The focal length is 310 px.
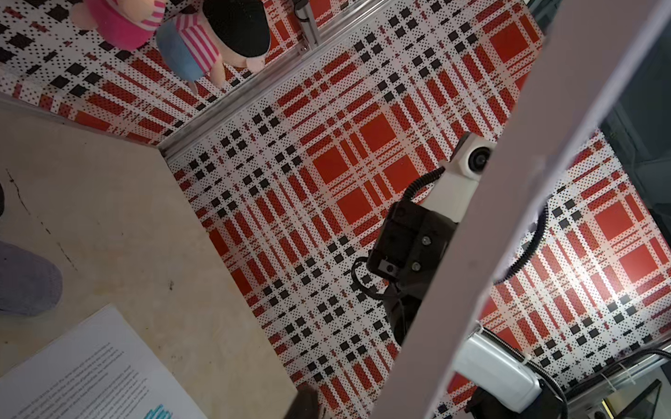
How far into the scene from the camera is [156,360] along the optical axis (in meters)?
0.46

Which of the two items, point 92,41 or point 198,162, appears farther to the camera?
point 198,162

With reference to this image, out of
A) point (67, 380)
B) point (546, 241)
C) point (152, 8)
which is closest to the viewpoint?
point (67, 380)

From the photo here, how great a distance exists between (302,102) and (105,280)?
1.852 feet

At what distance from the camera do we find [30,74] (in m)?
0.53

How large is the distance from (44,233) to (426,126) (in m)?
0.73

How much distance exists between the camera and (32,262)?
35.3 cm

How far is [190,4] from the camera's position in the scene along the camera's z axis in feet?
1.80

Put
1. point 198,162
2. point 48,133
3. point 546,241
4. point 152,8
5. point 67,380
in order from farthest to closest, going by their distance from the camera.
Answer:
point 198,162
point 546,241
point 48,133
point 152,8
point 67,380

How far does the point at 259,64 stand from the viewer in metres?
0.56

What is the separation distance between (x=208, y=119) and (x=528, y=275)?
2.870 feet

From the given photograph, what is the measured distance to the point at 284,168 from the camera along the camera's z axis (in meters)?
0.84

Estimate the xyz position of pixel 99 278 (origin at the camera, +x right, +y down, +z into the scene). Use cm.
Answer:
(-32.5, 9.1, 45.2)

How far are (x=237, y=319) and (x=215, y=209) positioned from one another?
301 millimetres

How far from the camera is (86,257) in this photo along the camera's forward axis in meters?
0.46

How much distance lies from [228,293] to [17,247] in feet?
1.31

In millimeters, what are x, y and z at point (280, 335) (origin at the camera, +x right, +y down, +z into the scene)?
(-144, 313, 829)

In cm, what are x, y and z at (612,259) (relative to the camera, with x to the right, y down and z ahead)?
(66.4, 11.3, 71.5)

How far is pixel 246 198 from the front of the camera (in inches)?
33.49

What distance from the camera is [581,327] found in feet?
2.37

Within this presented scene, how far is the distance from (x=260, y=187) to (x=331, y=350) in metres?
0.44

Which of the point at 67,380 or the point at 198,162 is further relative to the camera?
the point at 198,162

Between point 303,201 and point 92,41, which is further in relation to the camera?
point 303,201
